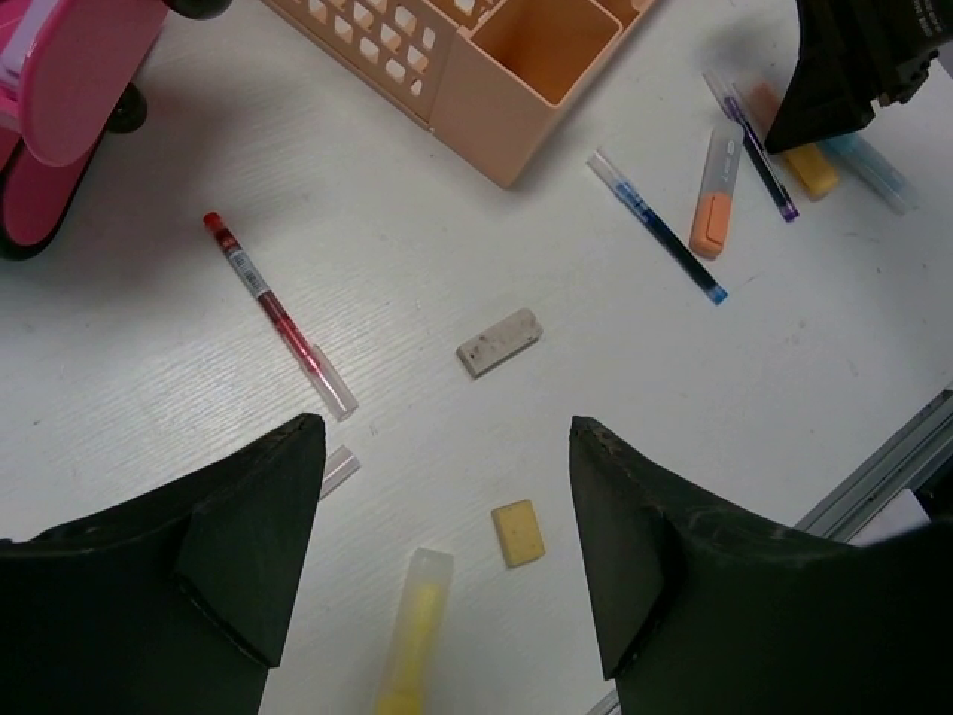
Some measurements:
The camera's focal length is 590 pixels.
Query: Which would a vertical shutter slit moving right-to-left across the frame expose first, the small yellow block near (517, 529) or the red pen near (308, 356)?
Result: the small yellow block
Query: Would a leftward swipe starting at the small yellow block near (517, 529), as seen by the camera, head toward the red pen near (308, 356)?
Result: yes
